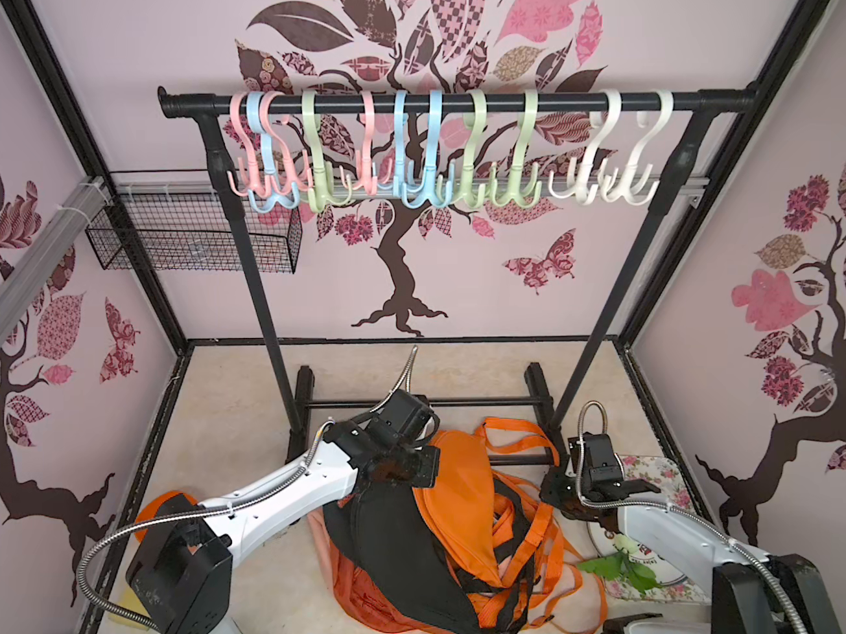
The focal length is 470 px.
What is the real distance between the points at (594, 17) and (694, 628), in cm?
89.1
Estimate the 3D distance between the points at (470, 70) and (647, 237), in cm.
42.4
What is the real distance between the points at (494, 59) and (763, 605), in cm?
84.6
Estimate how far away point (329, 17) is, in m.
0.740
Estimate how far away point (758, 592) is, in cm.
43.6
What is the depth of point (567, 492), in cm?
78.4
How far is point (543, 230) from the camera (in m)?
1.059
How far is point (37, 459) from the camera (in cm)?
71.8
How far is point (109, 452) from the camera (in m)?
0.923
